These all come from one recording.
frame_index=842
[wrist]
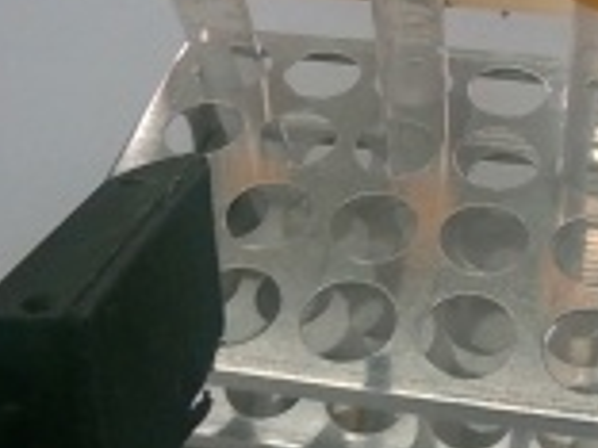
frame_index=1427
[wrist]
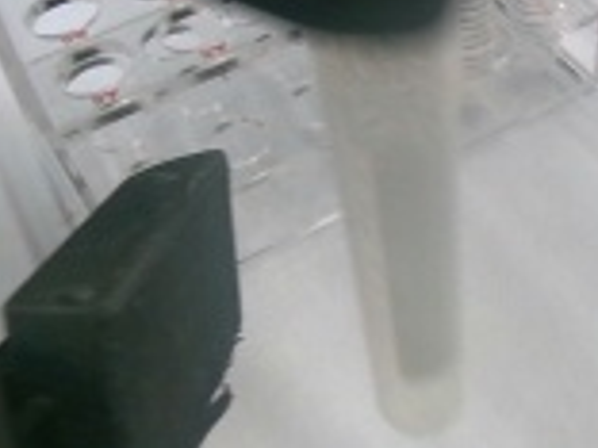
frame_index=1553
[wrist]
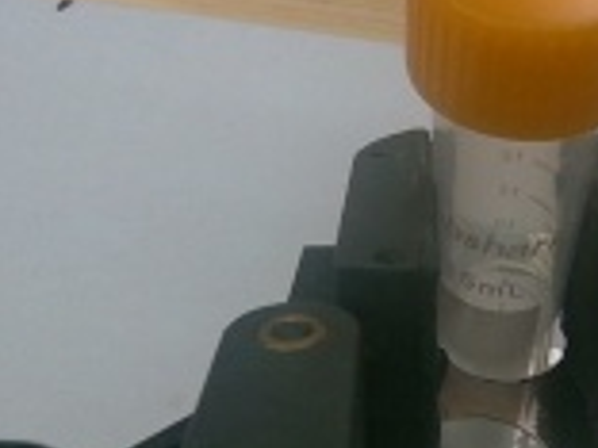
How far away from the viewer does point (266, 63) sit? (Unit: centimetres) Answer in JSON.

{"answer_cm": 24.6}

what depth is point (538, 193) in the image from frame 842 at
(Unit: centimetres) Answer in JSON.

{"answer_cm": 17.5}

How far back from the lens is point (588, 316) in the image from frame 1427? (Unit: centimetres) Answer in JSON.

{"answer_cm": 20.5}

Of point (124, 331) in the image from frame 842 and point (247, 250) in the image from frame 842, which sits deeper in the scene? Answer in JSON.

{"answer": "point (247, 250) in the image from frame 842"}

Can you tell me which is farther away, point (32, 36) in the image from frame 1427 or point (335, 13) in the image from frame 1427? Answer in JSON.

{"answer": "point (32, 36) in the image from frame 1427"}

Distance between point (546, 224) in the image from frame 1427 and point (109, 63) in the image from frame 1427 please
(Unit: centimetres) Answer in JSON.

{"answer_cm": 11.9}

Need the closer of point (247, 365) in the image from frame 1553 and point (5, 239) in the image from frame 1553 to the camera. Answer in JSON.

{"answer": "point (247, 365) in the image from frame 1553"}

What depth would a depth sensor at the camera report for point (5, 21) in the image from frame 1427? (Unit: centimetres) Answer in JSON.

{"answer_cm": 20.4}

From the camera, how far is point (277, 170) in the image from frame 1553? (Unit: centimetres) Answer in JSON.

{"answer_cm": 22.0}

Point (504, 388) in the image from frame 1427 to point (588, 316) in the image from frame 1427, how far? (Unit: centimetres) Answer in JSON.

{"answer_cm": 3.0}

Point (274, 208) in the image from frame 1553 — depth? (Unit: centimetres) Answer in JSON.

{"answer_cm": 21.3}

